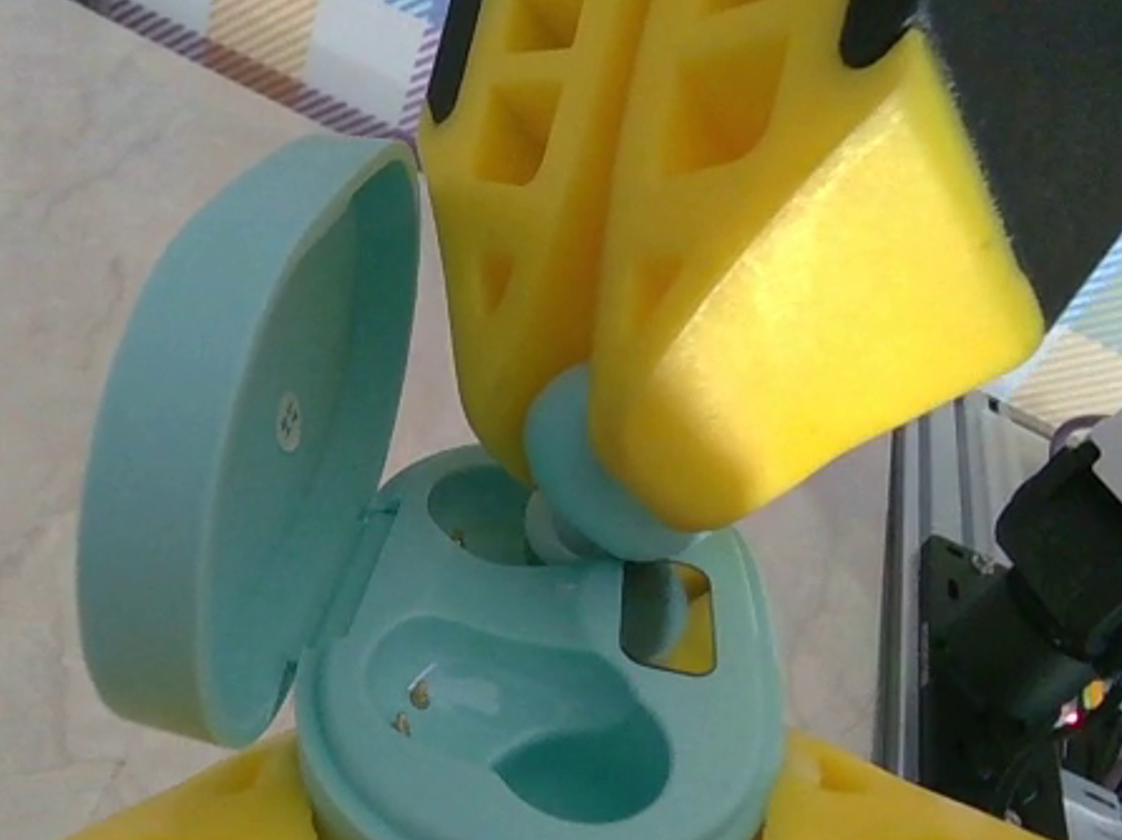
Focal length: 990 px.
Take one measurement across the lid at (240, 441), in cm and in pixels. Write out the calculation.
Physical size: about 5.0 cm
Edges: (169, 727), (316, 139)
Apparent size = sqrt((316 - 169)^2 + (727 - 139)^2) = 606 px
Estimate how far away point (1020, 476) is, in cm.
69.0
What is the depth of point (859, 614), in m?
0.531
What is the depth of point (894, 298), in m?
0.075
